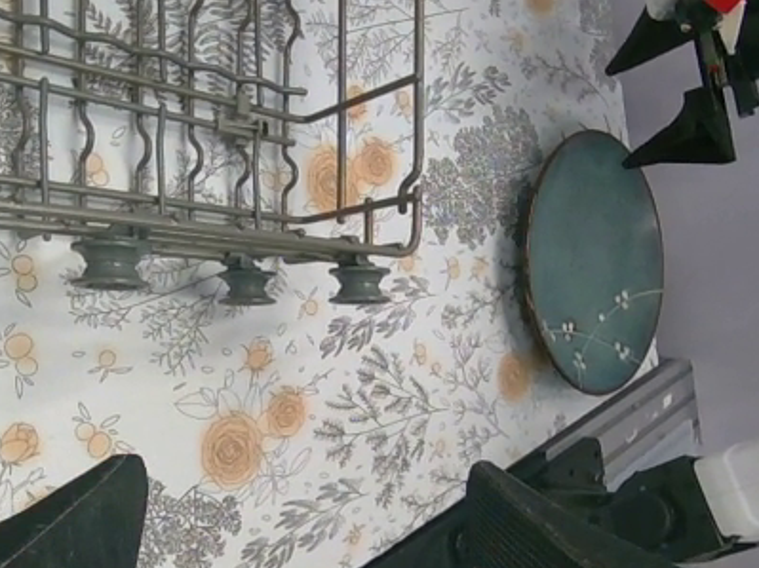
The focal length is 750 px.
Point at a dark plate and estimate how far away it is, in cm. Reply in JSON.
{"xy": [594, 247], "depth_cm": 62.6}
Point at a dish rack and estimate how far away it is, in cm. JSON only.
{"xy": [99, 35], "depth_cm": 35.0}
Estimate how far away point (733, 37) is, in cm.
46.8
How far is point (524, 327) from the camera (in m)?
0.581
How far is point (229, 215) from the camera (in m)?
0.401
